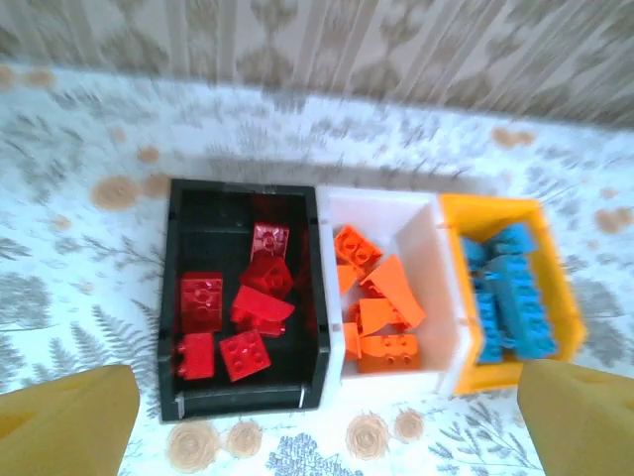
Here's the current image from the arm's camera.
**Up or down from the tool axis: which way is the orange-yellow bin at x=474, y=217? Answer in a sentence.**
For pointing at the orange-yellow bin at x=474, y=217, the required vertical shift in the end effector's frame is down.

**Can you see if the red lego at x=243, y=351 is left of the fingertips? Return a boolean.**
true

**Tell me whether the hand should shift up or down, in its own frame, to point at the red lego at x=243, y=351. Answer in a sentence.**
For pointing at the red lego at x=243, y=351, the required vertical shift in the gripper frame is down.

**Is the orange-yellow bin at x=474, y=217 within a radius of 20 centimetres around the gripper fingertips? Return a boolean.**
false

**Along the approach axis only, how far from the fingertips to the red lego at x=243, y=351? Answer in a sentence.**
Measured along the approach axis, the fingertips are short of the red lego at x=243, y=351 by 0.163 metres.

